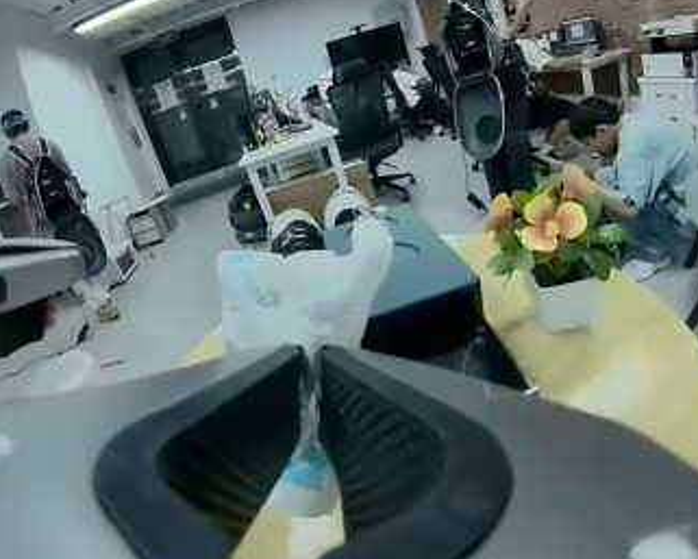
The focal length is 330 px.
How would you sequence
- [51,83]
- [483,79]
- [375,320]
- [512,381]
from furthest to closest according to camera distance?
[51,83] > [483,79] > [375,320] > [512,381]

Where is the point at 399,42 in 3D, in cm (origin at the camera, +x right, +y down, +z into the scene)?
(84.0, -346.8, 404.7)

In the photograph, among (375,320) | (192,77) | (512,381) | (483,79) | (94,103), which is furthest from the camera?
(192,77)

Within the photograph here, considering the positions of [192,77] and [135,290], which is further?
[192,77]

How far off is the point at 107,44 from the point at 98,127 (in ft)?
5.37

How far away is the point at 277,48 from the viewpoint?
379.0 cm

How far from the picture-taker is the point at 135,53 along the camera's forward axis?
11.239 feet

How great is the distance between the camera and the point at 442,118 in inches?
149.68

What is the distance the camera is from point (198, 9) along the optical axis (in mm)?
3190

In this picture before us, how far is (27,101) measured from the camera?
183.9cm

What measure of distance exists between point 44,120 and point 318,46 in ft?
12.04

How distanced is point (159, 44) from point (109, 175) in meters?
2.21

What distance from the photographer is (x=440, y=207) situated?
2.31m

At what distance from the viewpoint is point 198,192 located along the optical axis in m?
4.55

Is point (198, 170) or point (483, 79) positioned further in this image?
point (198, 170)

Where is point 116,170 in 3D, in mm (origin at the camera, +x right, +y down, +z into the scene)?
(-2849, -1195, 3267)

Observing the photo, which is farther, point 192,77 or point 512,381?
point 192,77

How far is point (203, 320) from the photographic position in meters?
1.93

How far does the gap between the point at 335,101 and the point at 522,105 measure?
5.118 feet

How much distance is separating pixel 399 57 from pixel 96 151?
4370 millimetres

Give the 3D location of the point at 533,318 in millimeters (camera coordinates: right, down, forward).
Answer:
(205, 51, 356)

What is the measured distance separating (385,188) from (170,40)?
394.7cm

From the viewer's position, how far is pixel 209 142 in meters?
4.26
